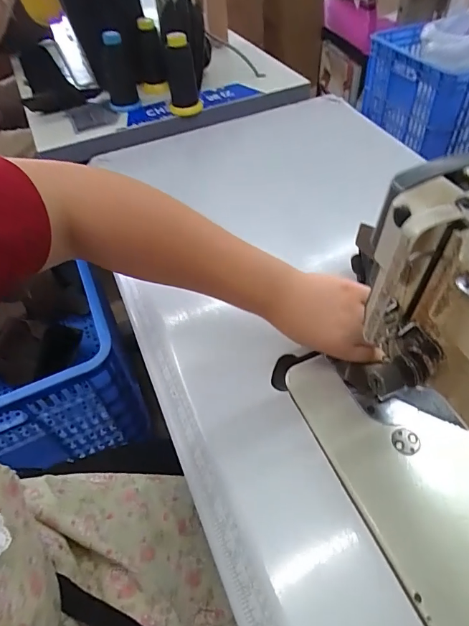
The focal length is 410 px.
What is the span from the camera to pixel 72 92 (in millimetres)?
812

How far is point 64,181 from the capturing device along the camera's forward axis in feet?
1.019

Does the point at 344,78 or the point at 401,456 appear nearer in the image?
the point at 401,456

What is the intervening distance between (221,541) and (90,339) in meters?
0.729

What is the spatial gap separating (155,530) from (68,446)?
322mm

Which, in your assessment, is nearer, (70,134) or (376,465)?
(376,465)

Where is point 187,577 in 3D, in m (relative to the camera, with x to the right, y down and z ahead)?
(-0.055, 0.308, 0.480)

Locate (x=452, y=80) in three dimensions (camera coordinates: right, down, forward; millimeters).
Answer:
(530, -567, 1003)

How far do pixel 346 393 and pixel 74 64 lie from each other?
3.285 feet

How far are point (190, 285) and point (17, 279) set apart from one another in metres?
0.767

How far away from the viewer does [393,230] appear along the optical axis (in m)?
0.258

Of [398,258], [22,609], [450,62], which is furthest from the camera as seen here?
[450,62]

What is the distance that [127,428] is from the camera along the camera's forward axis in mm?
799

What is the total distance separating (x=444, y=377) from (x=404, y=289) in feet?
0.206

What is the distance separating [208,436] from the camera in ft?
1.294

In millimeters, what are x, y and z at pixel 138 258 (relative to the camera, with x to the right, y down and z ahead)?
(-81, -46, 348)

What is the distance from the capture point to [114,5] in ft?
2.333

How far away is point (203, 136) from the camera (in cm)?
74.6

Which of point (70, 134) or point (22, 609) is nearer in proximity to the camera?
point (22, 609)

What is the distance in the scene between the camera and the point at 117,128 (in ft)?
2.363

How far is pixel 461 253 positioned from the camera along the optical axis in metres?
0.213

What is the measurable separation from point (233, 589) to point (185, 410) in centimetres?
15.7

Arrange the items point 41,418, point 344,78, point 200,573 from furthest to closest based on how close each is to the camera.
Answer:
1. point 344,78
2. point 41,418
3. point 200,573
